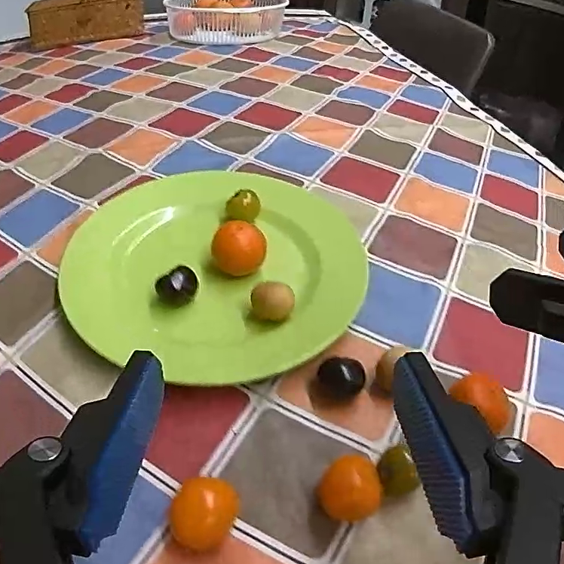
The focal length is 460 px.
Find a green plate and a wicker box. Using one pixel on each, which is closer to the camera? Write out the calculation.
Green plate: pixel (154, 228), depth ~ 36.9 cm
Wicker box: pixel (113, 13), depth ~ 84.7 cm
Comparison: 36.9 < 84.7
Closer: green plate
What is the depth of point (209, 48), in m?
0.806
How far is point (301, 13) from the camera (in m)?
1.139
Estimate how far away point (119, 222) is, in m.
0.357
